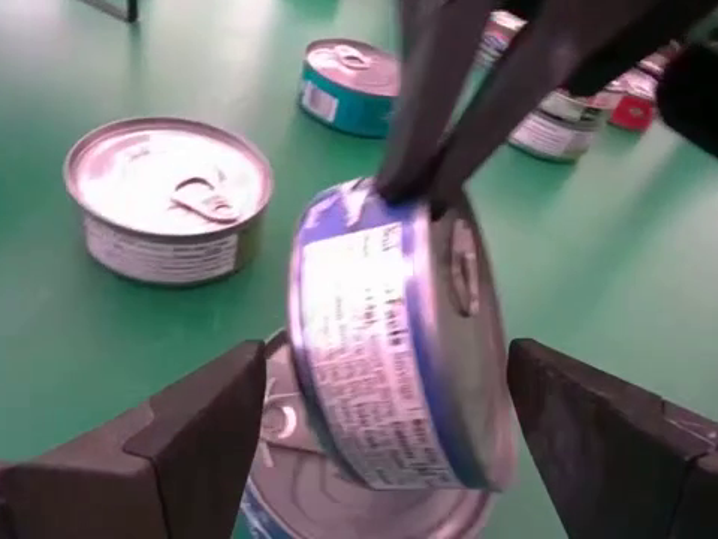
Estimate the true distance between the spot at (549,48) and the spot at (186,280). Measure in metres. 0.162 m.
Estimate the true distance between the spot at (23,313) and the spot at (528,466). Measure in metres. 0.206 m.
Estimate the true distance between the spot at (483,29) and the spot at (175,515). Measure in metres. 0.099 m.
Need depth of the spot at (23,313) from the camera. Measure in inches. 7.1 in.
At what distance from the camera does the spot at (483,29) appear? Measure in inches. 3.8 in.
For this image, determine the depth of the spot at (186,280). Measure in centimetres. 20.4 cm.
